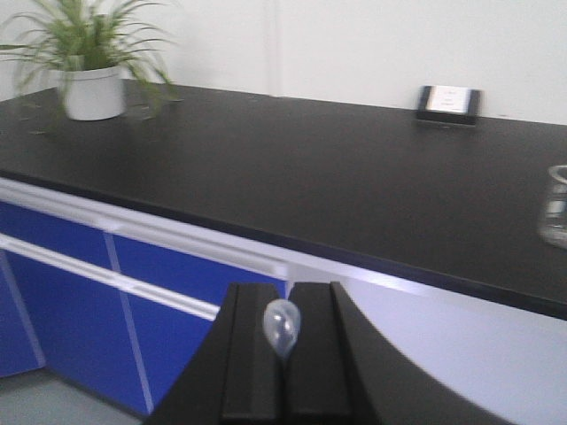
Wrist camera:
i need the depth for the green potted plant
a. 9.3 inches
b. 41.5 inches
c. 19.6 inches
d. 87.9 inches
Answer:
b
